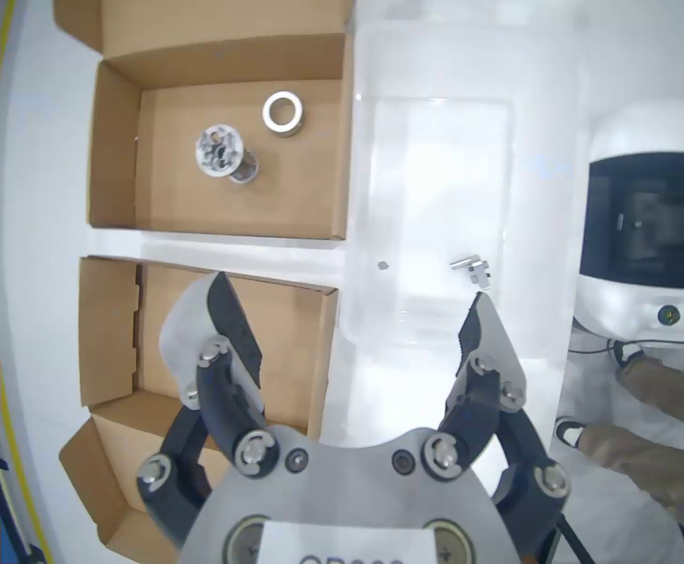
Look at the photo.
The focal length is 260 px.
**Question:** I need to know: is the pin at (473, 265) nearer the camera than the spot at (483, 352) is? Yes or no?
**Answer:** no

